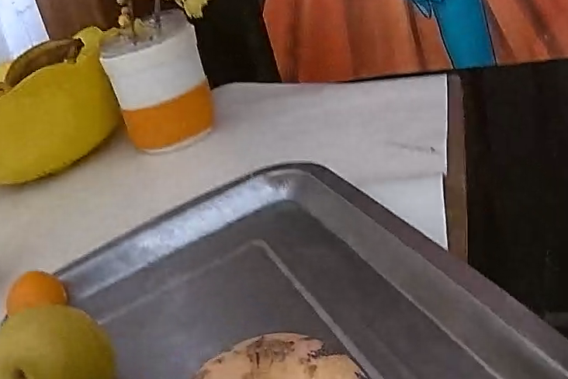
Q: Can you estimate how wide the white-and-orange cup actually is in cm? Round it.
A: 8 centimetres.
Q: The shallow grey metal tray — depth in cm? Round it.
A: 29 centimetres.
